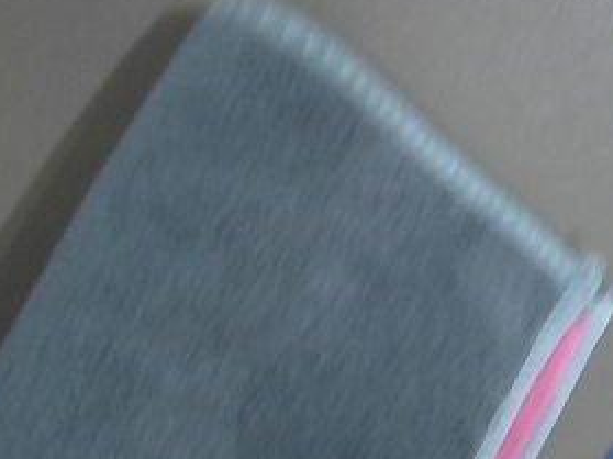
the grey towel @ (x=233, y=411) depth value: 214 millimetres
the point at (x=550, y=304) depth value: 239 millimetres
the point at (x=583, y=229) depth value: 243 millimetres
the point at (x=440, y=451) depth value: 231 millimetres
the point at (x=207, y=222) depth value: 210 millimetres
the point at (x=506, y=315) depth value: 234 millimetres
